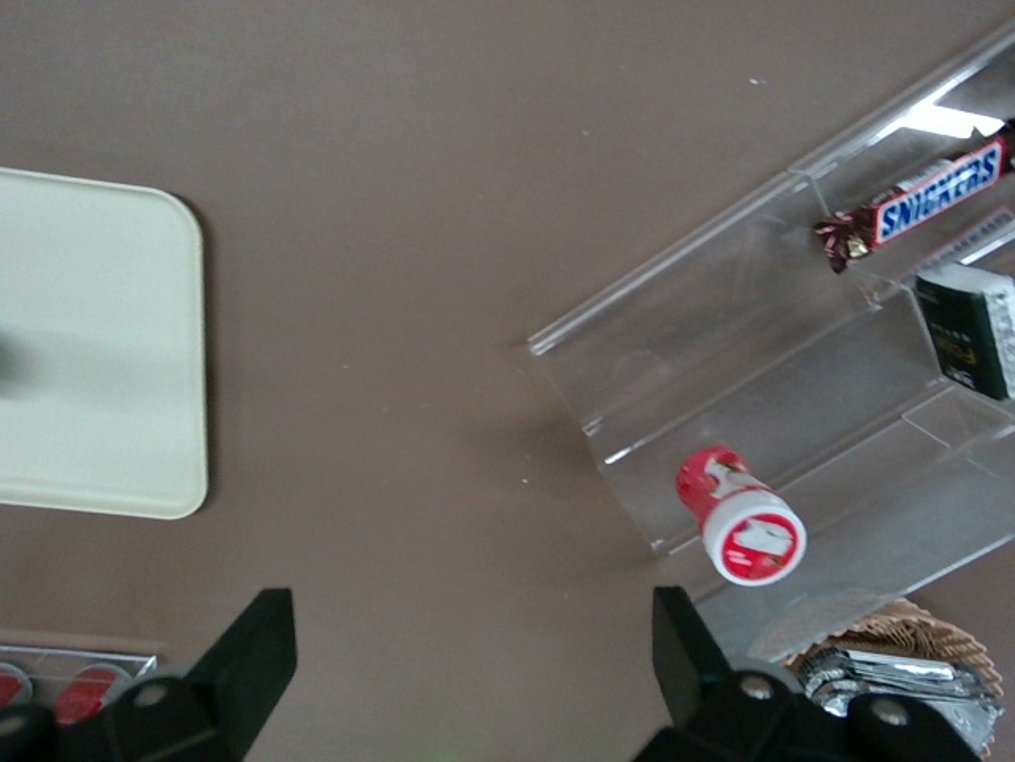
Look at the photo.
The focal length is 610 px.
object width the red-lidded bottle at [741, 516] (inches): 2
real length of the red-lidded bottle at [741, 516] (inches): 4
